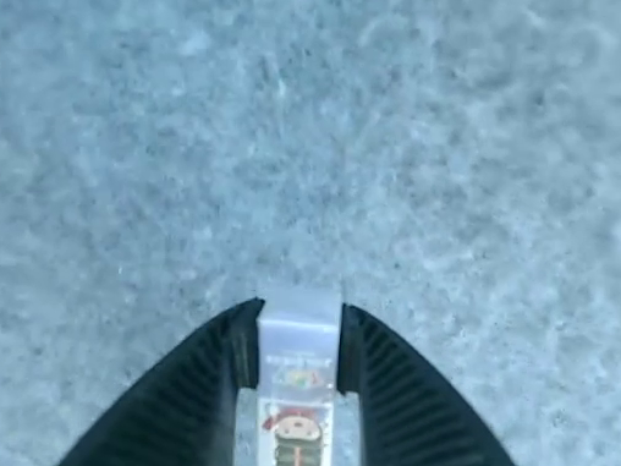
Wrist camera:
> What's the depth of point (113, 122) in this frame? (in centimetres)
Point (113, 122) sits 15.9 cm from the camera.
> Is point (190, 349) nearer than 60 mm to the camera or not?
No
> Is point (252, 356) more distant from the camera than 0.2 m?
No
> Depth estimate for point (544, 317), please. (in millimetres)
The distance between the lens and point (544, 317) is 179 mm.
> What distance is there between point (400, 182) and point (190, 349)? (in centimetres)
Point (400, 182) and point (190, 349) are 8.2 cm apart.
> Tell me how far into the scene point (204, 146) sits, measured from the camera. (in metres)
The estimated depth of point (204, 146) from the camera is 0.160 m.
